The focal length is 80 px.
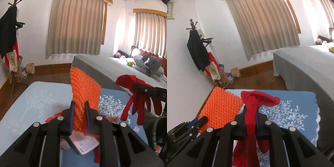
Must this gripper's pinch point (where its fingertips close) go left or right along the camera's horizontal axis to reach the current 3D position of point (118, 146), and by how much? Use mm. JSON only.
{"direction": "right", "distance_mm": 39}

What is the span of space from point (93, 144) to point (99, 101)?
219 millimetres

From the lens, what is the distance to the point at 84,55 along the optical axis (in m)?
1.57

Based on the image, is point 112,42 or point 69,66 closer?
point 69,66

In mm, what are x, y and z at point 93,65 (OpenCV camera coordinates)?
(145, -259, 1117)

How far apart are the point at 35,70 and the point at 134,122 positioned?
7.232 feet

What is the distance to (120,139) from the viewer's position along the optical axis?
0.167 feet

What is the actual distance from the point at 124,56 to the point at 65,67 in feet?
6.75

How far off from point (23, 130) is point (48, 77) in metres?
1.62

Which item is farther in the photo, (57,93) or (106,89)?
(106,89)

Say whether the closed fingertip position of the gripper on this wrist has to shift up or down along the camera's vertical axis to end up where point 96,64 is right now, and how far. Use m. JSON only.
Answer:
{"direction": "up", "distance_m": 0.313}

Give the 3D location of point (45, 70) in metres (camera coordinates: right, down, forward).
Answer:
(-1.013, -0.350, 1.925)

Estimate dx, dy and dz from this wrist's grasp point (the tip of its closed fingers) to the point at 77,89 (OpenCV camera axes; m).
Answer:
(-0.004, -0.026, 0.011)

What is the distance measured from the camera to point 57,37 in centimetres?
158.1

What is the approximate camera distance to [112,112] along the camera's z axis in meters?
0.30

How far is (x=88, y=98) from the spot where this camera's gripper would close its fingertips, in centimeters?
2.0

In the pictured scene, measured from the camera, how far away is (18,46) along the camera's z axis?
50.01 inches

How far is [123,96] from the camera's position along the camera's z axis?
0.42 m

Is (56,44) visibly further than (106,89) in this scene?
Yes

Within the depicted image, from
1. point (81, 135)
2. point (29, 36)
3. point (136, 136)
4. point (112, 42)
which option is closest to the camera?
point (136, 136)

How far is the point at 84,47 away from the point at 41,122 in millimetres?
2131

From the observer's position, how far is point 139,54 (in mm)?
2062

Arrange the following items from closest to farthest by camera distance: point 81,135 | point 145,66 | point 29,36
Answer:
point 81,135, point 145,66, point 29,36

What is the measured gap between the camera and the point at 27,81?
140.3 centimetres

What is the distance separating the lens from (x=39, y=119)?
0.757ft

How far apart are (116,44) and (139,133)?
10.203ft

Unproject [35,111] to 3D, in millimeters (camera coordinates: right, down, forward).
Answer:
(-185, 110, 256)
